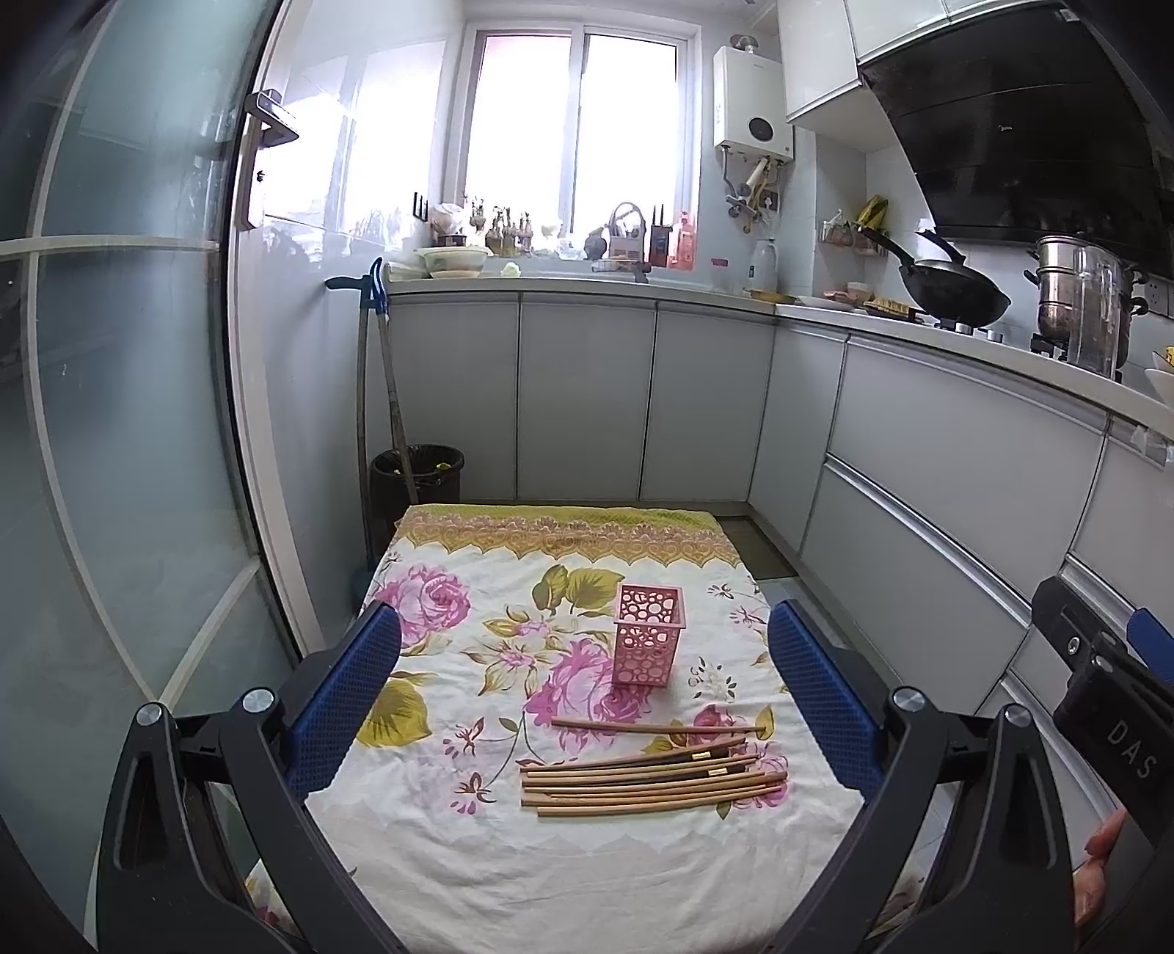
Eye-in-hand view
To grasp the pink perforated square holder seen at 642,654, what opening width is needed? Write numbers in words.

seven centimetres

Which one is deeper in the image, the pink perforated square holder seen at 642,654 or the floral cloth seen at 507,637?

the floral cloth

